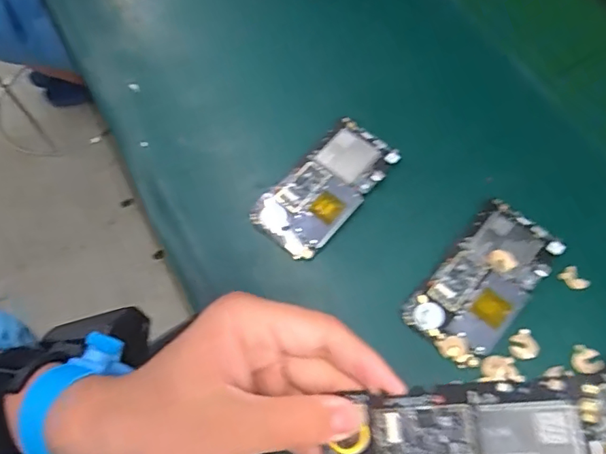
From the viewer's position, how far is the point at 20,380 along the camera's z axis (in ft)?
0.884

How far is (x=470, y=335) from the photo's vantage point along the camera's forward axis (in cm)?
35.8

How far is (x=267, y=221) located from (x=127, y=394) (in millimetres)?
201

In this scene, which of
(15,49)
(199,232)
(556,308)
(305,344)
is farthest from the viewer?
(15,49)

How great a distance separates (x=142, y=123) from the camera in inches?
18.63

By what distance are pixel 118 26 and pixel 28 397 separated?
402 mm

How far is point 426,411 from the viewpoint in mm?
236

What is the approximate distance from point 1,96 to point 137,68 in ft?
3.557

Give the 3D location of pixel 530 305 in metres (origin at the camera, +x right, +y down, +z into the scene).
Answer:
(0.166, 0.057, 0.365)

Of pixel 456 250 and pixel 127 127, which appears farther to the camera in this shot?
pixel 127 127

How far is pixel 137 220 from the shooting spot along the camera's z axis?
1.293m

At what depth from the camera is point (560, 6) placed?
0.530m

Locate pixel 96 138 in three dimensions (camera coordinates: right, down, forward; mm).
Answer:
(-532, -227, 1345)

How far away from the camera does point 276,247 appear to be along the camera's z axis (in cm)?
40.9

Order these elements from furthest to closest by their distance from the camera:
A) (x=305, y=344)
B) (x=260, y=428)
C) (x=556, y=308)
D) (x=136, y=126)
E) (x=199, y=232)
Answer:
(x=136, y=126), (x=199, y=232), (x=556, y=308), (x=305, y=344), (x=260, y=428)

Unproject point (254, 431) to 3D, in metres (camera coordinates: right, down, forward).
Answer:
(-0.021, 0.089, 0.223)

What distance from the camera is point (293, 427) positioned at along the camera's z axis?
0.225 metres

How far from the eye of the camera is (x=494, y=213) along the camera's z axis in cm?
39.6

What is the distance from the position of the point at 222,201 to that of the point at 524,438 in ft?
0.956

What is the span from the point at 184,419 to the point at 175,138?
0.296m

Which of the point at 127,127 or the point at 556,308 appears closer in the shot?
the point at 556,308

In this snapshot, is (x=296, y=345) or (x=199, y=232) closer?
(x=296, y=345)

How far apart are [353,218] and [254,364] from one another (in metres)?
0.187
